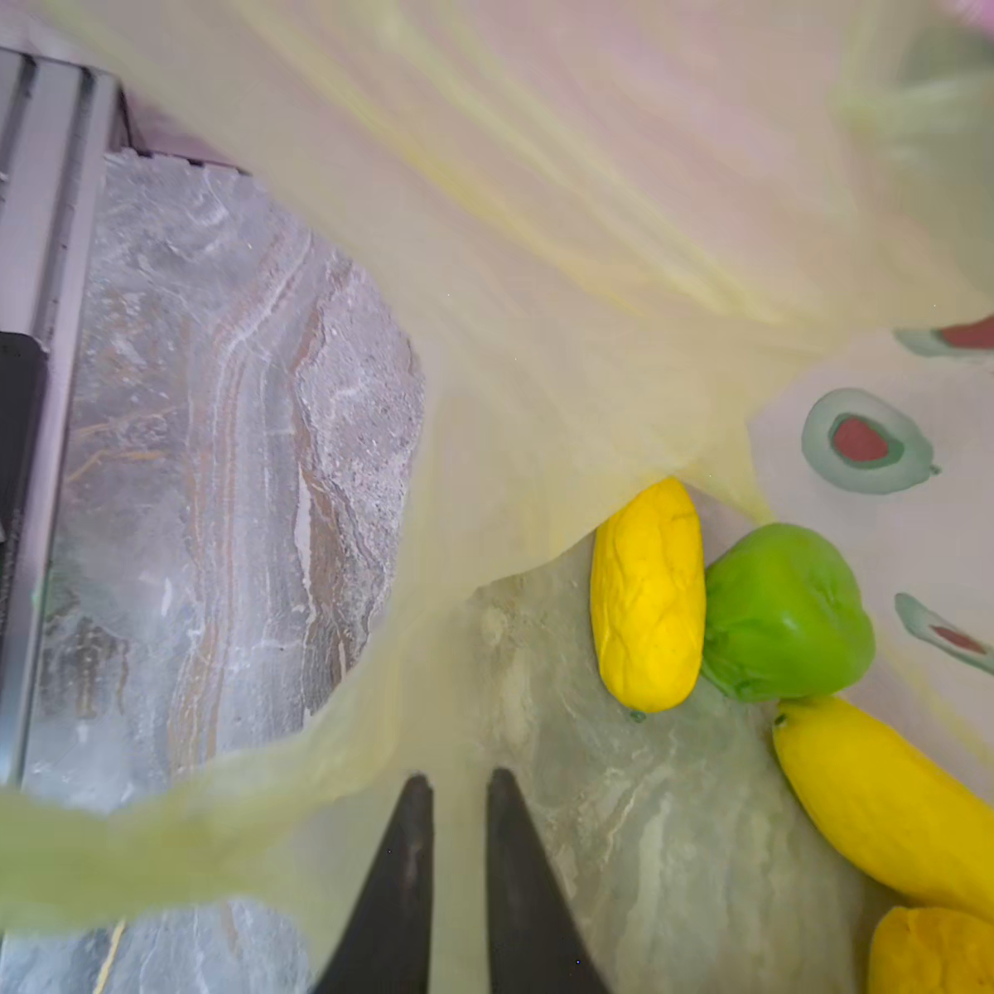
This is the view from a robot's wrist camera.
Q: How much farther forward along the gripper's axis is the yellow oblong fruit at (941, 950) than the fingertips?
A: Approximately 5.0 centimetres
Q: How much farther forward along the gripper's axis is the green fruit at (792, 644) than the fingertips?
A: Approximately 11.7 centimetres
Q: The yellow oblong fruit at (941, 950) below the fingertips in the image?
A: Yes
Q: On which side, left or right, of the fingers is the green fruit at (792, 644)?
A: Right
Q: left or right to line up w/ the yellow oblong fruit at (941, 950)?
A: Right
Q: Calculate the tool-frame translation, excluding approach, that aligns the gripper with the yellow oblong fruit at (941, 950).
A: Right 18.4 centimetres, down 15.4 centimetres
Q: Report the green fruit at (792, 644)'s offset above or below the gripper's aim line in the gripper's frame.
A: Down 7.3 centimetres
